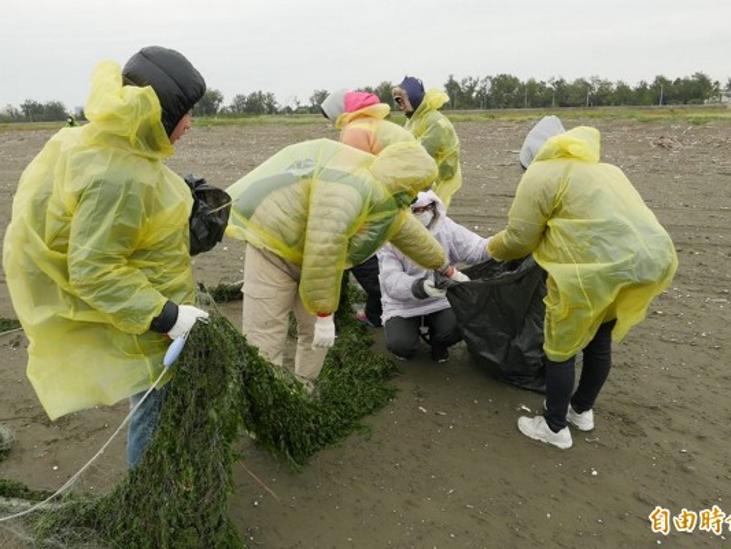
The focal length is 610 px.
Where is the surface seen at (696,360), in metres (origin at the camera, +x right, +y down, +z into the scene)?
(2.07, 0.54, 3.84)

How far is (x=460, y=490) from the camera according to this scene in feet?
8.82

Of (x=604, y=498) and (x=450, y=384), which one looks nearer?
(x=604, y=498)

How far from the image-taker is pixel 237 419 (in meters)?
2.20

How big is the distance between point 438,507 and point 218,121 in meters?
26.9

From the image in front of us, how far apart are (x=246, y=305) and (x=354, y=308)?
1819 millimetres

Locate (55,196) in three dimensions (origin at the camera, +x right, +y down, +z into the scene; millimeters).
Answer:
(-884, -221, 1731)

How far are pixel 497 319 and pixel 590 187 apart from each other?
3.22ft

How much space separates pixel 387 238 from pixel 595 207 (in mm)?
912

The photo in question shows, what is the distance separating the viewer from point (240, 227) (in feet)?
9.04

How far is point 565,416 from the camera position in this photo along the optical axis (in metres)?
2.97

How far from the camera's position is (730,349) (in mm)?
3960

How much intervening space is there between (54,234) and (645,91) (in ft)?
165

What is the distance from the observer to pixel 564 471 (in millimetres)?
2826

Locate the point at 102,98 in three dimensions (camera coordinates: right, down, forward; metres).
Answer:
(-0.74, -0.50, 1.71)

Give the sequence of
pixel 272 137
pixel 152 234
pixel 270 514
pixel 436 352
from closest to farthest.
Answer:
pixel 152 234 → pixel 270 514 → pixel 436 352 → pixel 272 137

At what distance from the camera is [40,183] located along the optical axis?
1.76m

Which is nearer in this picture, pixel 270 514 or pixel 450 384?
pixel 270 514

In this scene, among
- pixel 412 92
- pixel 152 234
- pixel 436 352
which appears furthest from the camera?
pixel 412 92

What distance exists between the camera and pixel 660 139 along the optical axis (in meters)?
12.8

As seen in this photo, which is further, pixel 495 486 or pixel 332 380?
pixel 332 380

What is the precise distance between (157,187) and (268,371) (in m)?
0.90

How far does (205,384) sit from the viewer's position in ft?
6.67
